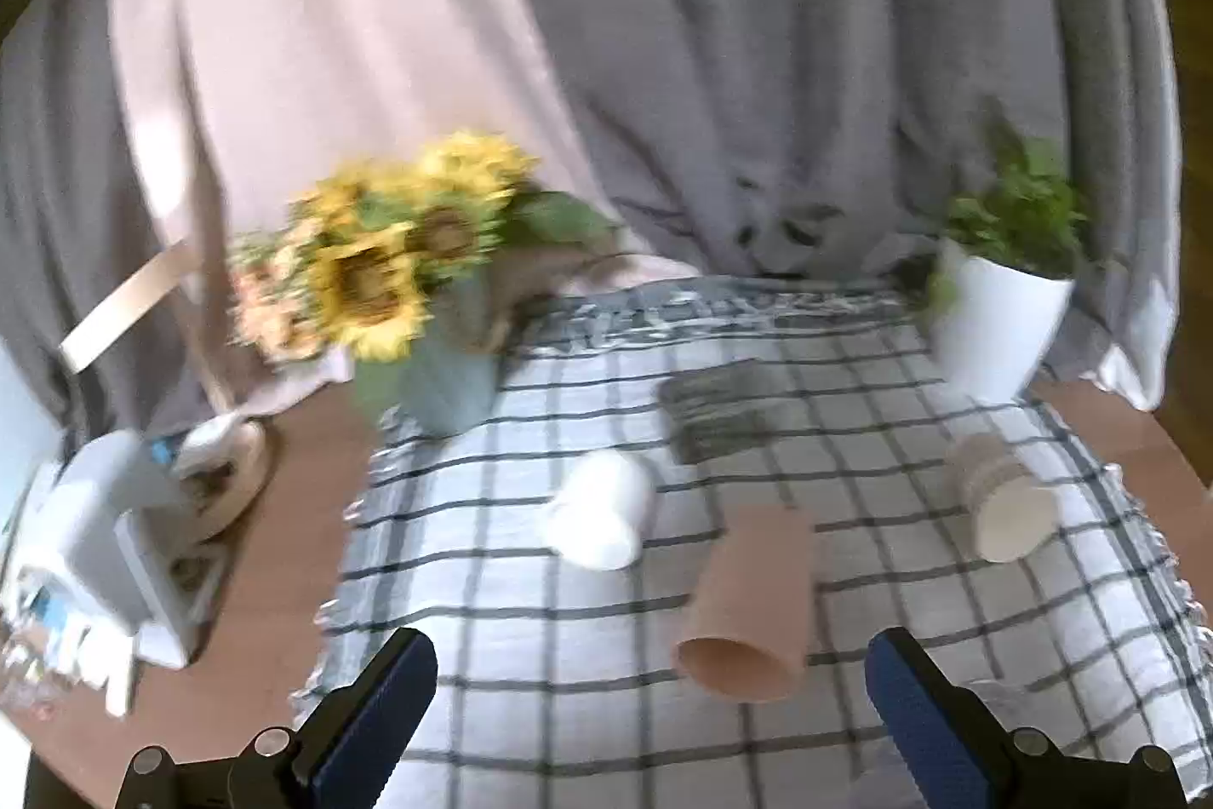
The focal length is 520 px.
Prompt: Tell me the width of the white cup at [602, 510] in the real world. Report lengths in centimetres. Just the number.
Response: 6.3

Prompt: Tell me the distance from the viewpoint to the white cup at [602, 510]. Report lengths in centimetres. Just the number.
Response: 32.7

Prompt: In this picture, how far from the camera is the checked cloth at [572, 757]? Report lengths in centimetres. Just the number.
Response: 27.7

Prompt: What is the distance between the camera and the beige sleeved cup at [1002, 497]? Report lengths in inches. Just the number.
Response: 11.8

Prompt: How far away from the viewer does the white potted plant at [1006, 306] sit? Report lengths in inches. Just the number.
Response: 14.6

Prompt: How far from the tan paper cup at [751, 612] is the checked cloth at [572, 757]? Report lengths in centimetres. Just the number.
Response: 13.7

